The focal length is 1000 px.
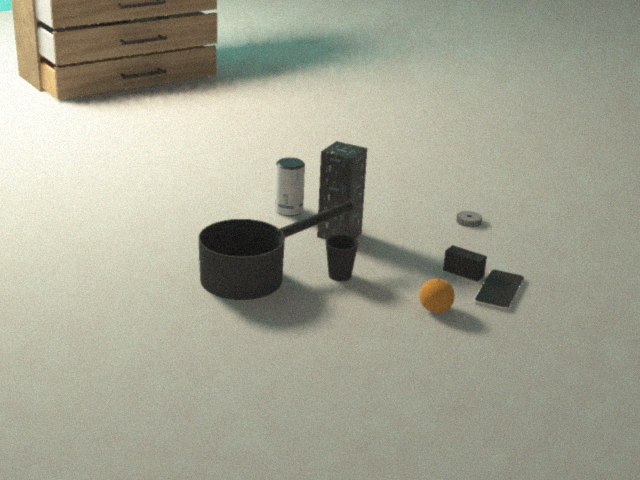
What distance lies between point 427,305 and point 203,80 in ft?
4.97

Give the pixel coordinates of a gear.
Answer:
[469, 219]

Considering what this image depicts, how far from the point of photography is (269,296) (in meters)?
1.95

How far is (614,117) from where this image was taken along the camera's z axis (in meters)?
3.00

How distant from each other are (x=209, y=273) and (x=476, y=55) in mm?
1922

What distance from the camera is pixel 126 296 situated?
192.5 centimetres

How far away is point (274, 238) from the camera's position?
202.0 cm

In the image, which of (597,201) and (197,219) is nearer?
(197,219)

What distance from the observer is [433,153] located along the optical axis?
2.67m

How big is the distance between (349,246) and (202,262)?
0.995 feet

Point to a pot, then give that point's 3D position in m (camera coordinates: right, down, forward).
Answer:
(250, 241), at (-0.143, 0.003, 2.055)

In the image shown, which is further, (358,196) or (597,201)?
(597,201)

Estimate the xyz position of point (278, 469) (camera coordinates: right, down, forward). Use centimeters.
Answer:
(-6.2, 34.3, 148.8)

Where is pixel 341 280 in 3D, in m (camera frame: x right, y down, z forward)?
(0.043, 0.082, 2.012)

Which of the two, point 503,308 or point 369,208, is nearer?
point 503,308

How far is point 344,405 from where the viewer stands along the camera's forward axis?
1638 mm

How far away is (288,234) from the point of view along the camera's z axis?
200.4 centimetres

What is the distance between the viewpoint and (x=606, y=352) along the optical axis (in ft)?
5.96

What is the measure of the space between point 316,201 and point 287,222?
0.14 m
